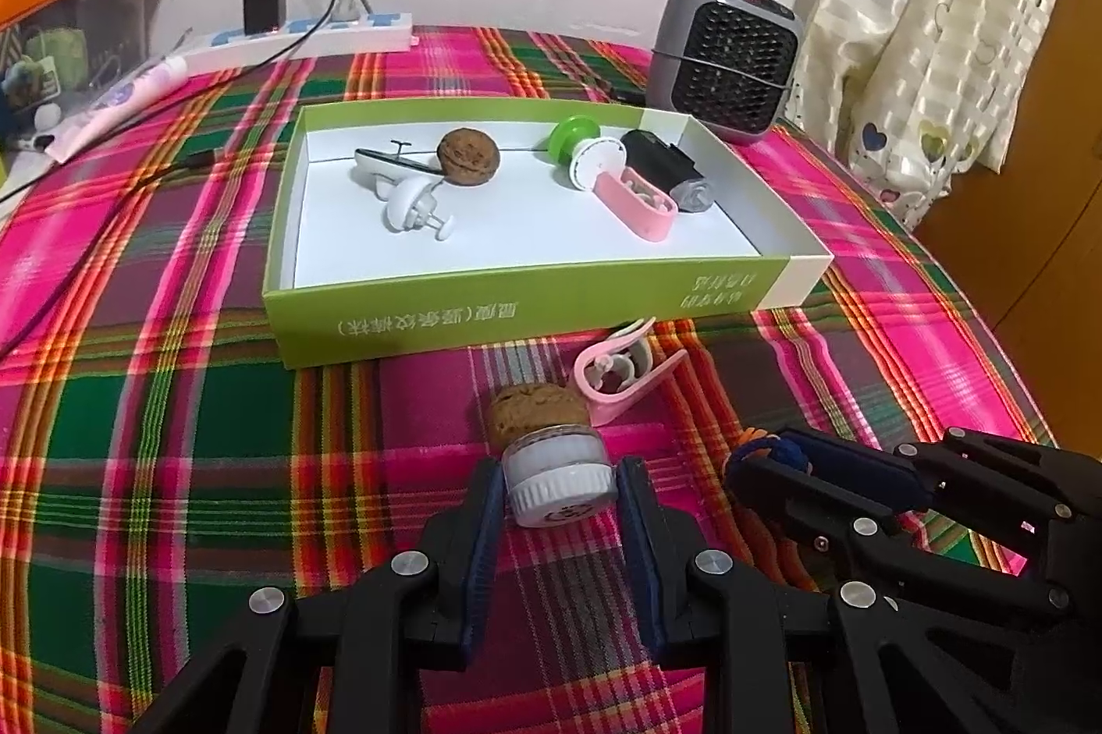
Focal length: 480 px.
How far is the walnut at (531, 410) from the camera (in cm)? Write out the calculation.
Real size ≈ 2.8 cm
Opposite edges: (484, 425), (579, 396)
Size in the image = √((579 - 484)² + (425 - 396)²) = 99 px
Distance = focal length · real size / size in the image = 480 · 2.8 / 99 = 13.6 cm
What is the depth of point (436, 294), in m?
0.142
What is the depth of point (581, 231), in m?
0.228
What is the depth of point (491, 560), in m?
0.089
